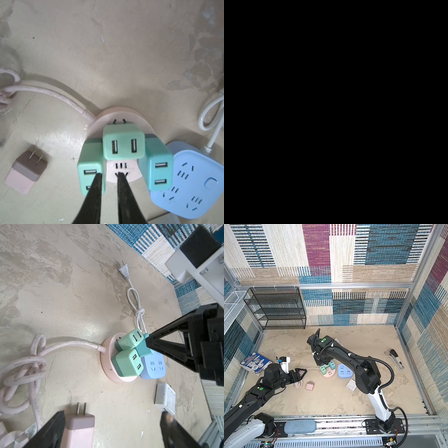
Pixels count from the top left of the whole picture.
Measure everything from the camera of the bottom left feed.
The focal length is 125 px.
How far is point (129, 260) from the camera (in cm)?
48.4
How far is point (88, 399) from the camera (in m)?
0.220
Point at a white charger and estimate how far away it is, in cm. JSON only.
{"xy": [165, 397], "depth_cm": 32.8}
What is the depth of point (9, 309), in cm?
18.2
